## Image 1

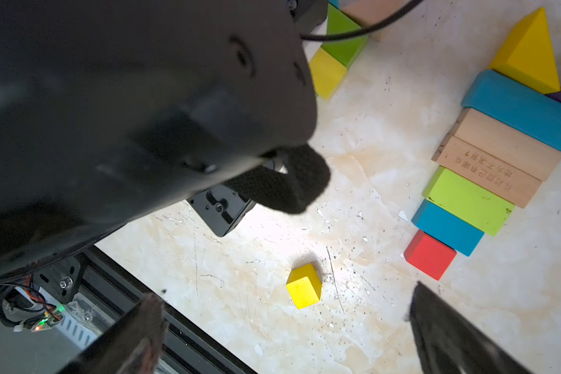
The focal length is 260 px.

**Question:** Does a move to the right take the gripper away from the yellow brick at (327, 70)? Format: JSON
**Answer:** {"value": false}

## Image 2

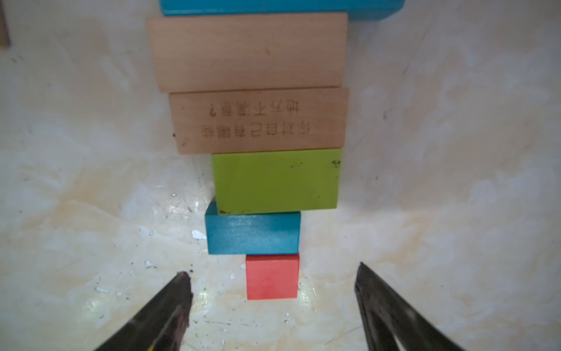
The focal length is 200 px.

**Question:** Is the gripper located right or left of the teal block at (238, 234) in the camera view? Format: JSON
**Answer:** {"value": "right"}

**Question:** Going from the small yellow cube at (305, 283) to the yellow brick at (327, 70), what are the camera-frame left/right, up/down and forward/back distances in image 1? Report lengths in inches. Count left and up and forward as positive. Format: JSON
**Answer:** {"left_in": -1, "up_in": 7, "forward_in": -1}

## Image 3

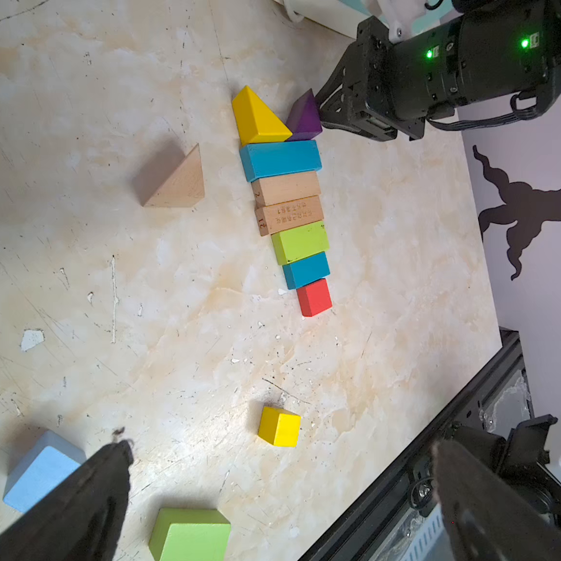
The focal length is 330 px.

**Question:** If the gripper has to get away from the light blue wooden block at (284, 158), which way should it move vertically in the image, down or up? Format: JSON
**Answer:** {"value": "down"}

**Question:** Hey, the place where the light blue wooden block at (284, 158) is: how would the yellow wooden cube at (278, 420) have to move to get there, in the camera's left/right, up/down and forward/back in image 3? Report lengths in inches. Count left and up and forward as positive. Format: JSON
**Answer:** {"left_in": 0, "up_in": 9, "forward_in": 1}

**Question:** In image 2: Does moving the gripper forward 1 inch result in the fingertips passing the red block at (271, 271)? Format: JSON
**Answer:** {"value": true}

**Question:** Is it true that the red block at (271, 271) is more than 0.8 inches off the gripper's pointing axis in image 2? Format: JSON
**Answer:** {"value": false}

